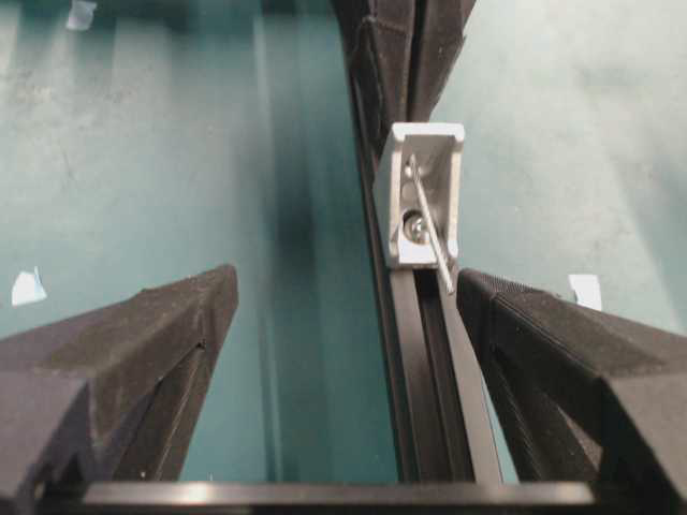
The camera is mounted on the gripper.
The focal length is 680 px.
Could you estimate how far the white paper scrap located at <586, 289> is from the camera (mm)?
It's 233 millimetres away.
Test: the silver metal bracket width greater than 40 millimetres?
nope
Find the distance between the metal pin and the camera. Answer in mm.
I'd say 181 millimetres.
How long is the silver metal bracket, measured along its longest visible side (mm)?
Best guess, 37 millimetres.
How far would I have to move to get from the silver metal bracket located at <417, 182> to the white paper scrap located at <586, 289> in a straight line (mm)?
Somewhere around 84 millimetres.
